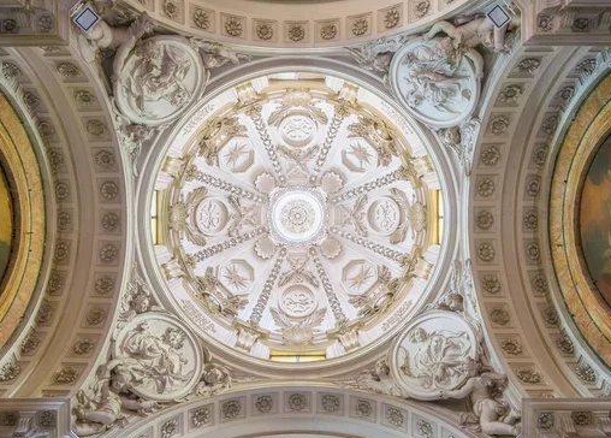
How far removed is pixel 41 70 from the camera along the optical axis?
16248 millimetres

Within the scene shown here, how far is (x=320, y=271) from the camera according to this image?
2410 centimetres

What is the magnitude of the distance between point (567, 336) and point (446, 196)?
15.3ft

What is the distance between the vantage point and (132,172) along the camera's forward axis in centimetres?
1841

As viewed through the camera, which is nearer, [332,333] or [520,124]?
[520,124]

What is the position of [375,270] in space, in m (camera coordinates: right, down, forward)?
(2.32, 1.69, 23.20)

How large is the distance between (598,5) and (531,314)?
8223 mm

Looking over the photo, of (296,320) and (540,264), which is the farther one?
(296,320)

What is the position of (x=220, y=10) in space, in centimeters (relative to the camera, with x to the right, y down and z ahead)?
(-212, -521, 1749)

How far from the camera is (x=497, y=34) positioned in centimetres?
1569

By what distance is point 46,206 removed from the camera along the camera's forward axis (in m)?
17.9

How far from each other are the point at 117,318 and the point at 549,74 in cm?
1235

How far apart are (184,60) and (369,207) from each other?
9014mm

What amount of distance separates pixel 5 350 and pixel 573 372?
13669mm

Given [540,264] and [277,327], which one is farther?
[277,327]

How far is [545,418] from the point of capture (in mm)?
15225

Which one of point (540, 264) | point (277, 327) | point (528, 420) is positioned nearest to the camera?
point (528, 420)

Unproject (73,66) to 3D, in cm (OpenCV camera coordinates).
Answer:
(-534, -351, 1612)

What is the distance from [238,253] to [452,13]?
1121 centimetres

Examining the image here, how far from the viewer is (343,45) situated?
1758cm

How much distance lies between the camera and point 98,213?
60.9ft

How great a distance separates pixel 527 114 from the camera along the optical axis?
692 inches

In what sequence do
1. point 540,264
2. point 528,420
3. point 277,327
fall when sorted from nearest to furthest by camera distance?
point 528,420, point 540,264, point 277,327
